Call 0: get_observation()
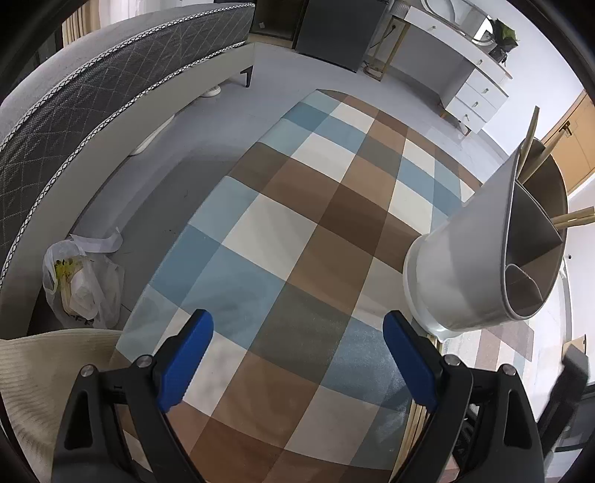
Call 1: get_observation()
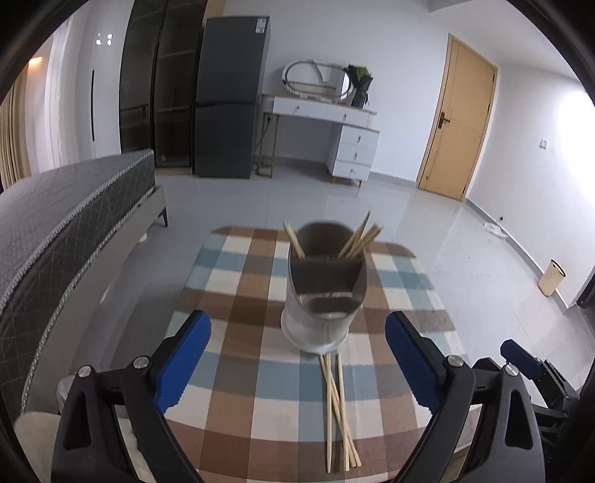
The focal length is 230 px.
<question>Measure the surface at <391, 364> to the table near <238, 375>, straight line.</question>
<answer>253mm</answer>
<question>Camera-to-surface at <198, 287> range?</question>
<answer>417mm</answer>
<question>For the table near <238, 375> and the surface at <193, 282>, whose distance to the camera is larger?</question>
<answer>the surface at <193, 282></answer>
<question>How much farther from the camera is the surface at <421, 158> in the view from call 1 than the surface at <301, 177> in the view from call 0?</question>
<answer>1995mm</answer>
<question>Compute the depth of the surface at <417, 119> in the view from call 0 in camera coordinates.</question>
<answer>1100mm</answer>
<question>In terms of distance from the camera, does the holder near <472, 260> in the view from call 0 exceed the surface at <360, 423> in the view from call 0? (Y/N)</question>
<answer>N</answer>
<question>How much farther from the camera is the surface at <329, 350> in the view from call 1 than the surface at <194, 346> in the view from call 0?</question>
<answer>248mm</answer>
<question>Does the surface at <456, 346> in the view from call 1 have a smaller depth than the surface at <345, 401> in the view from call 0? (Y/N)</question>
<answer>N</answer>
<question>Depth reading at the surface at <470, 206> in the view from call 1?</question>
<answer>2461mm</answer>
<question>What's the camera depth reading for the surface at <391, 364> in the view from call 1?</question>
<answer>337mm</answer>
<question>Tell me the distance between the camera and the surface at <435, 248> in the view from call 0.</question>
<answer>162mm</answer>
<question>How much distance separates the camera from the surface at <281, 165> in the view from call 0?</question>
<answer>232mm</answer>
